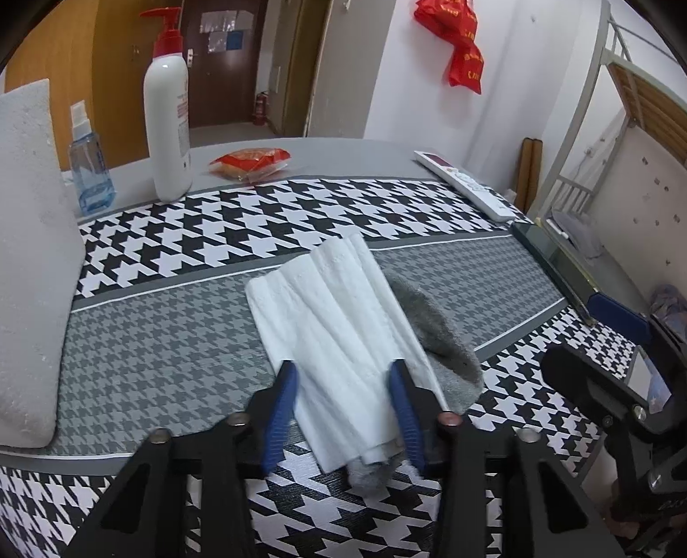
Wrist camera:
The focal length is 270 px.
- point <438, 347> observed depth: 0.123 m
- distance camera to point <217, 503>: 0.040 m
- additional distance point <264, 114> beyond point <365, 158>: 2.536 m
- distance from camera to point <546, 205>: 1.110 m
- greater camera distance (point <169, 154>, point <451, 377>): point <169, 154>
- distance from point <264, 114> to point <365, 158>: 3.336 m
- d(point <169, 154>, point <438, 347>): 0.260 m
